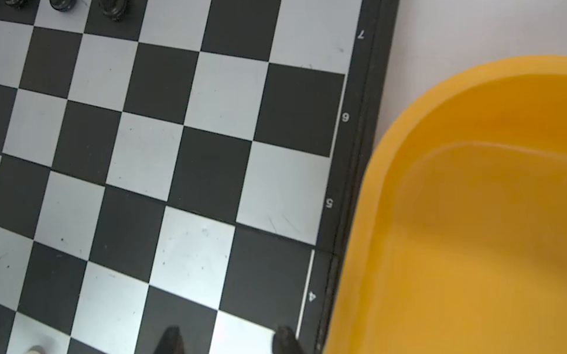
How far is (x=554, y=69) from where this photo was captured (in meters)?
0.123

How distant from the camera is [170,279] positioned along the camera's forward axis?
0.612 ft

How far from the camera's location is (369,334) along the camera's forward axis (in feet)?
0.617

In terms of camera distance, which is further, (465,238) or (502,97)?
(465,238)

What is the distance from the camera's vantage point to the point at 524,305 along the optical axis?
18.1cm

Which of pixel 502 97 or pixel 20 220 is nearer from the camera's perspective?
pixel 502 97

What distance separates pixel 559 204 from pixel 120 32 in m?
0.213

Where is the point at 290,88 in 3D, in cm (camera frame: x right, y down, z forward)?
(0.2, -3.9, 18.0)

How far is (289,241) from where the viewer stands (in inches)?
7.04

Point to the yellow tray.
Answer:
(529, 218)

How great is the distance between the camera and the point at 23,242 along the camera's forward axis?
199 millimetres

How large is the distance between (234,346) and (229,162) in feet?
0.248

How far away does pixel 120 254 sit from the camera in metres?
0.191

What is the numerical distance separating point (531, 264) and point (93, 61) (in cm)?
22.0

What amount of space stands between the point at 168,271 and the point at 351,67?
12.2 centimetres

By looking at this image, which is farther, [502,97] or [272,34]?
[272,34]

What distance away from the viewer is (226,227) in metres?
0.183

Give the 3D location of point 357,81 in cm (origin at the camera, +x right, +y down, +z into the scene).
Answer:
(3.1, -4.0, 17.6)
